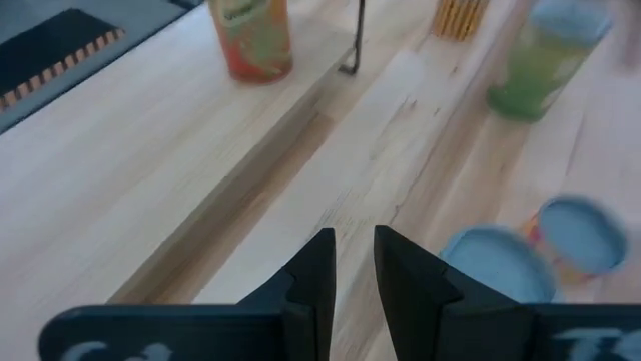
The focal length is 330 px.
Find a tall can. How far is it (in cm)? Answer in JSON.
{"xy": [568, 24], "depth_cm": 28.1}
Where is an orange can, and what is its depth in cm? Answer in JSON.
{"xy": [250, 20], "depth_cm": 26.6}
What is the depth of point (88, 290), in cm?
21.2
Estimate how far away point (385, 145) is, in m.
0.334
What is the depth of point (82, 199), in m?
0.249
